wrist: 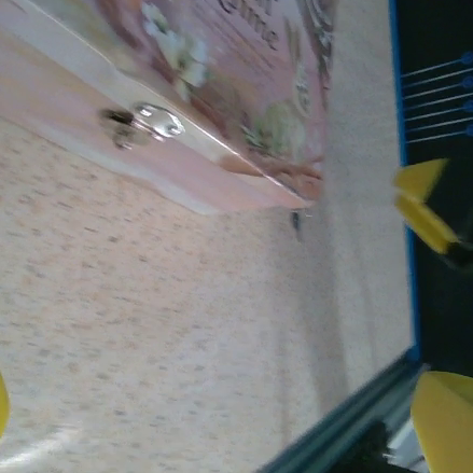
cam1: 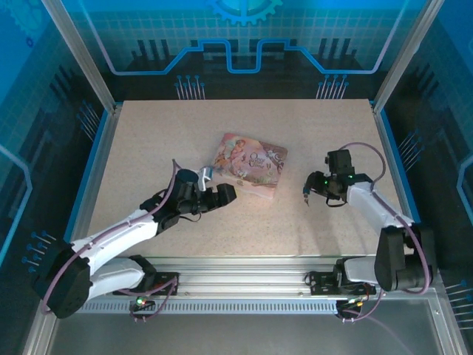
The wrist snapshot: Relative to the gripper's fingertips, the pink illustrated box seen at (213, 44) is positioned 0 cm right, 6 cm up and 13 cm forward.
